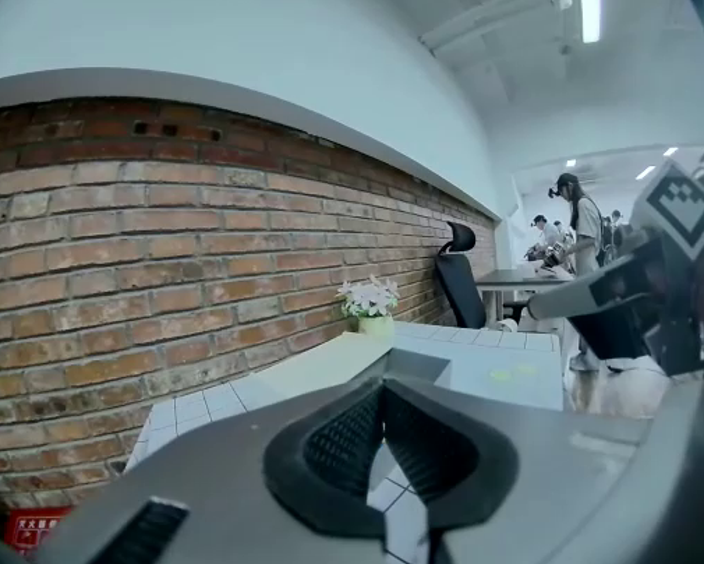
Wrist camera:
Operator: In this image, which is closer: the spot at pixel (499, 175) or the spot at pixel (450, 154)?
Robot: The spot at pixel (450, 154)
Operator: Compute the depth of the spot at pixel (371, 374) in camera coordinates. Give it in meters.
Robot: 0.395 m
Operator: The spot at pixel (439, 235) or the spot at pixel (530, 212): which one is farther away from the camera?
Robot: The spot at pixel (530, 212)
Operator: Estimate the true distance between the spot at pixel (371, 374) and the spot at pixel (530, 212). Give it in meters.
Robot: 5.345 m
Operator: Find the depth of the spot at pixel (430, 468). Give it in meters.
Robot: 0.069 m
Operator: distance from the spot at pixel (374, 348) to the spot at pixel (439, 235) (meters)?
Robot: 1.063 m
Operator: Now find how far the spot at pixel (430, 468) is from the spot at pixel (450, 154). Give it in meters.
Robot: 1.543 m
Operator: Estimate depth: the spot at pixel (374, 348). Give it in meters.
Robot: 0.423 m
